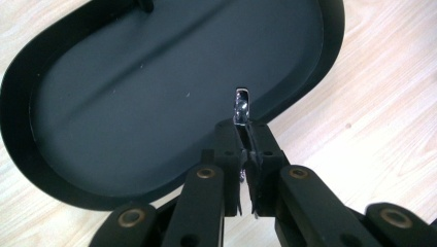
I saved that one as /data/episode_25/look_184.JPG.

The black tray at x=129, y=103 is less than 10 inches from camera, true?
yep
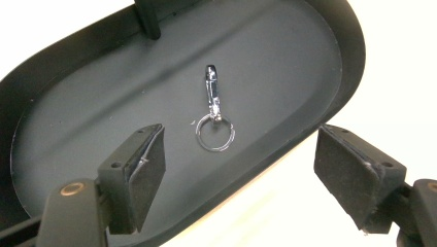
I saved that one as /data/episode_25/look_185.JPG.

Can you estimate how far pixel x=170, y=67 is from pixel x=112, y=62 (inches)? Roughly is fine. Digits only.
2
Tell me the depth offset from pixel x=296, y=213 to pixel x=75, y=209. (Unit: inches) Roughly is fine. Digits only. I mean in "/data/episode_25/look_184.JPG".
5
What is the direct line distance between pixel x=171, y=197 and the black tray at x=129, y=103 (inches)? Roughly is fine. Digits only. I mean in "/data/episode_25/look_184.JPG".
4
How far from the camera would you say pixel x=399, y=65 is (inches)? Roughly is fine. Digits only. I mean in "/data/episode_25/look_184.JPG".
10
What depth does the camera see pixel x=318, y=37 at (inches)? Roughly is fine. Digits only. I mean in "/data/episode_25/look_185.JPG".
8
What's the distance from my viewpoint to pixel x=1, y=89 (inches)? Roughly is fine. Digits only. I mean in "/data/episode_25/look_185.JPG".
6
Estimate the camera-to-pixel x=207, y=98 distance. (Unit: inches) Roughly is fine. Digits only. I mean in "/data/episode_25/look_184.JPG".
8
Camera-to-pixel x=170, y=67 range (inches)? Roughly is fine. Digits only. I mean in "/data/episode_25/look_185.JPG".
7
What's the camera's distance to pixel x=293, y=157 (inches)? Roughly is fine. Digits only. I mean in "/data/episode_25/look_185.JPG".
7
